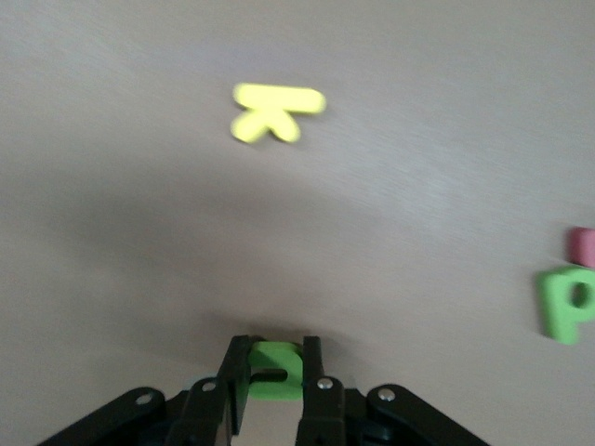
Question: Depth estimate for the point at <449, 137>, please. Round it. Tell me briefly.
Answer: Depth: 15 centimetres.

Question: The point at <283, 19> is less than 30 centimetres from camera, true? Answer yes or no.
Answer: Yes

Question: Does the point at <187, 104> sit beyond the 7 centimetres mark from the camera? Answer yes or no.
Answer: Yes

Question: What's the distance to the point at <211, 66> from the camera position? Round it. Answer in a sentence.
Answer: I'd estimate 15 centimetres.

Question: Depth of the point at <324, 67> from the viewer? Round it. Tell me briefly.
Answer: Estimated at 15 centimetres.

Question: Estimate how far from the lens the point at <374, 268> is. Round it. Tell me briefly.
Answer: Maybe 16 centimetres.

